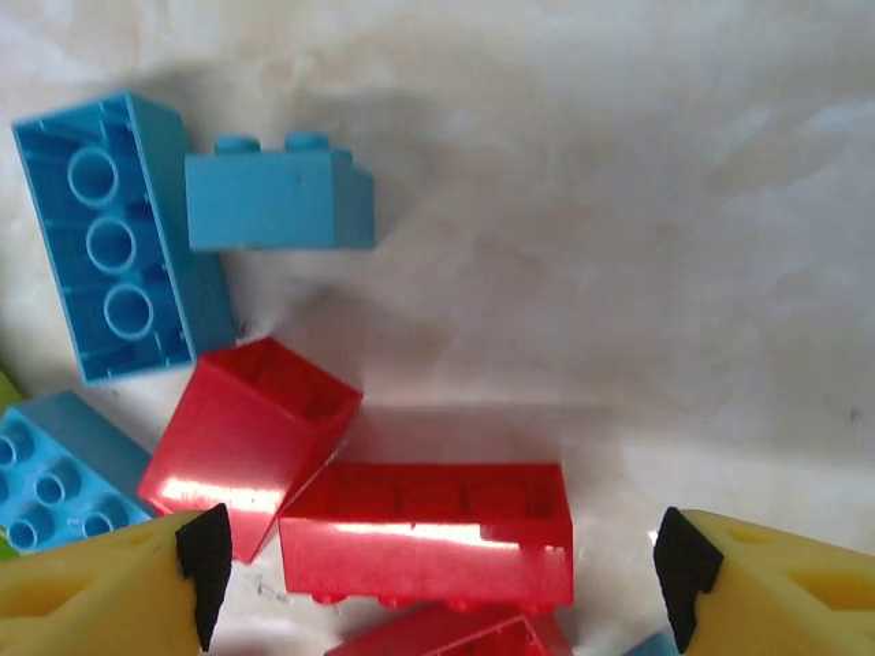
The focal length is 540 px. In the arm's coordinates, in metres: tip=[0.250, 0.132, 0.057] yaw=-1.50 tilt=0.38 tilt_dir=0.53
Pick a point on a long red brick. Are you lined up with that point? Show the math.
Long red brick: pixel (427, 533)
Where the gripper would land: (472, 447)
Offset right in the image ≈ -0.007 m
Offset up in the image ≈ -0.011 m
Image right, in the arm's axes = (cos(yaw), sin(yaw)) = (cos(-1.50), sin(-1.50)) = (0.071, -0.997)
Image up, in the arm's axes = (-sin(yaw), cos(yaw)) = (0.997, 0.071)
Move = offset right × image right + offset up × image up = -0.007 × (0.071, -0.997) + (-0.011) × (0.997, 0.071) = (-0.011, 0.006) m
Goal = tip + move = (0.250, 0.132) + (-0.011, 0.006) = (0.239, 0.138) m
Distance to move = √((-0.011)² + 0.006²) = 0.013 m
Lined up (within 0.02 m)? 0.013 < 0.02, so yes
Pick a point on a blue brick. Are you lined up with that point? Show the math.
Blue brick: pixel (116, 233)
Where the gripper would land: (472, 447)
Offset right in the image ≈ -0.083 m
Offset up in the image ≈ 0.056 m
Image right, in the arm's axes = (cos(yaw), sin(yaw)) = (cos(-1.50), sin(-1.50)) = (0.071, -0.997)
Image up, in the arm's axes = (-sin(yaw), cos(yaw)) = (0.997, 0.071)
Move = offset right × image right + offset up × image up = -0.083 × (0.071, -0.997) + 0.056 × (0.997, 0.071) = (0.050, 0.087) m
Goal = tip + move = (0.250, 0.132) + (0.050, 0.087) = (0.300, 0.219) m
Distance to move = √(0.050² + 0.087²) = 0.100 m
Lined up (within 0.02 m)? 0.100 ≥ 0.02, so no
